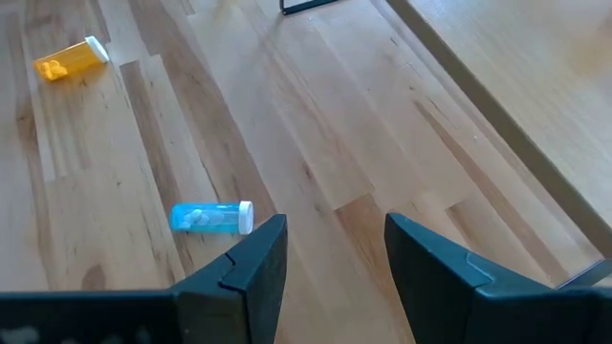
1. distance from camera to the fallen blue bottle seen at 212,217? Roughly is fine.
~25 cm
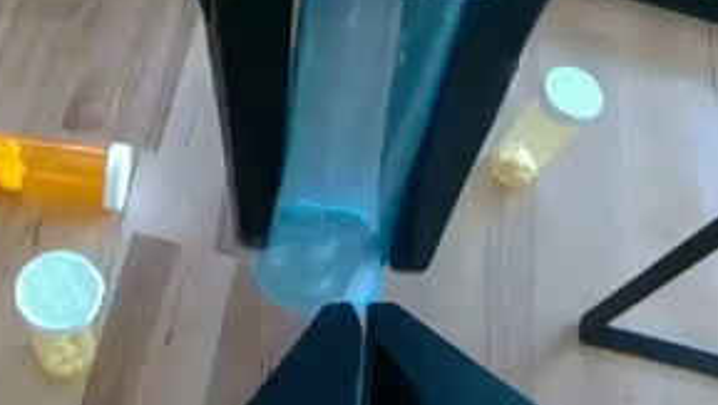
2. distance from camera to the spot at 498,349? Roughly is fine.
~35 cm
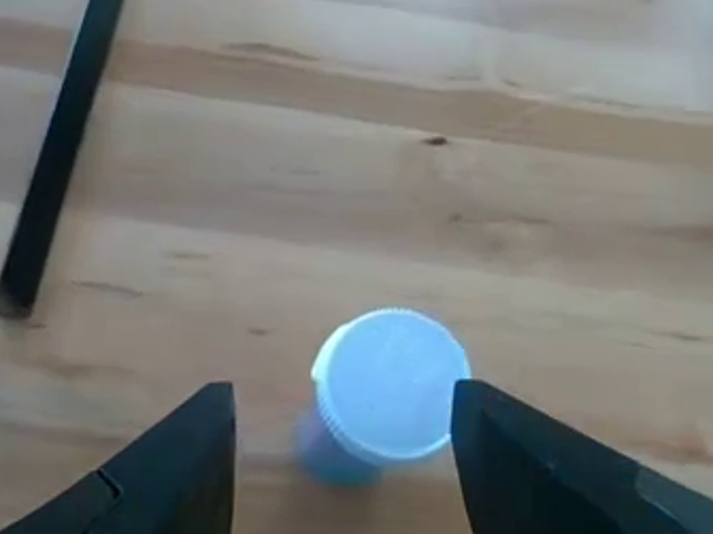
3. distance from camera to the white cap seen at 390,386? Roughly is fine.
~11 cm
